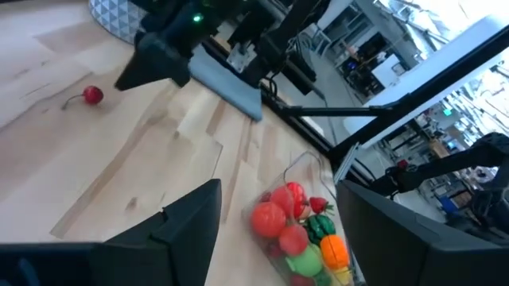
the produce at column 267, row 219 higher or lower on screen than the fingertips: Lower.
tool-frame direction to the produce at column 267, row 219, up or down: Down.
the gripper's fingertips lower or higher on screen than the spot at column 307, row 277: Higher.
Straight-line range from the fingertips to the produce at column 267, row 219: 293 mm.
